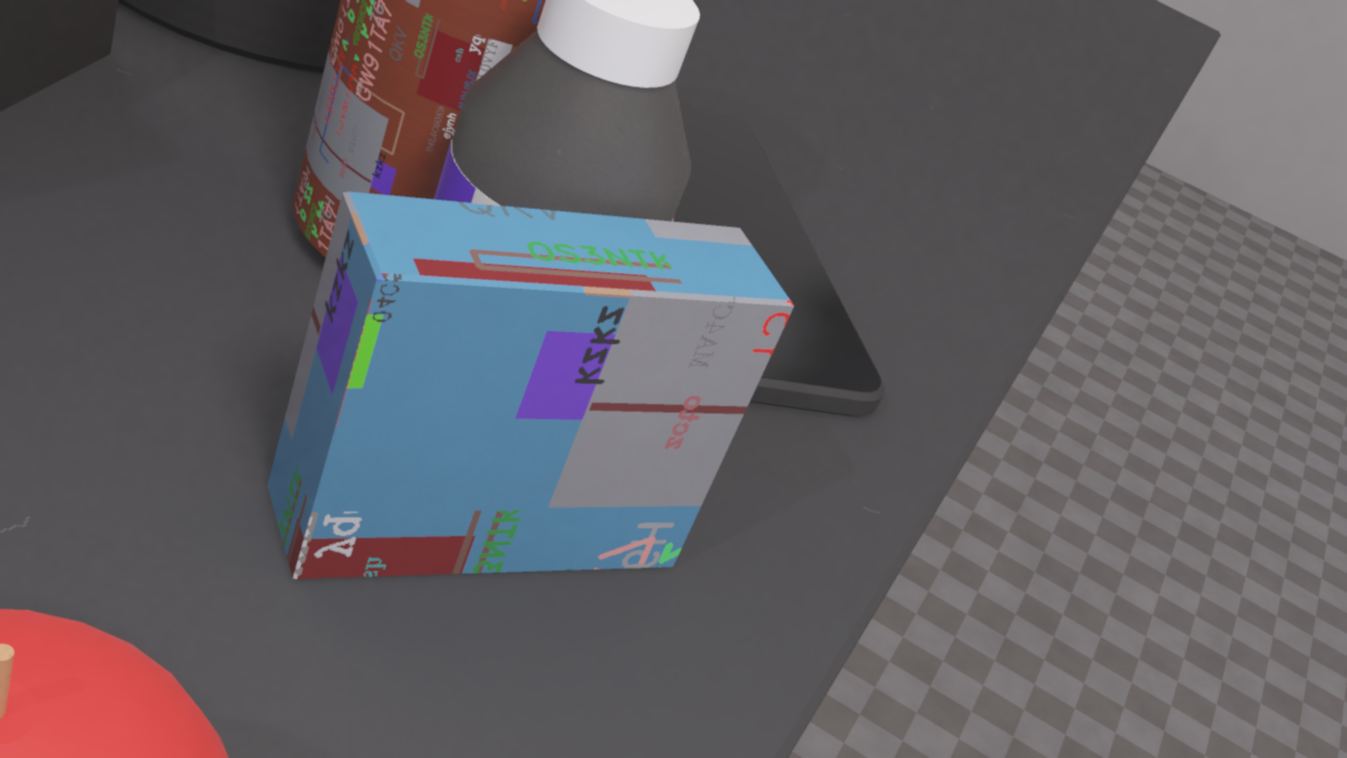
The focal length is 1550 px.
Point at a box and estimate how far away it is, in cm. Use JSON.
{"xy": [515, 389], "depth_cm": 28.7}
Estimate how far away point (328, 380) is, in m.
0.282
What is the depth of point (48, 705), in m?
0.183
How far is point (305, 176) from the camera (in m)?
0.382
